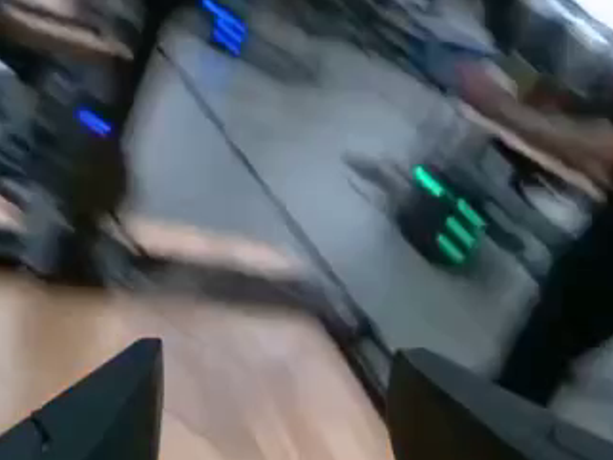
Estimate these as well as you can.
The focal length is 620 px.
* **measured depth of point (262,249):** 1.030 meters
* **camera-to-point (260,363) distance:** 0.750 meters
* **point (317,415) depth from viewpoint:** 0.712 meters
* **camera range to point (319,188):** 4.209 meters
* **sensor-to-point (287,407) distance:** 0.698 meters
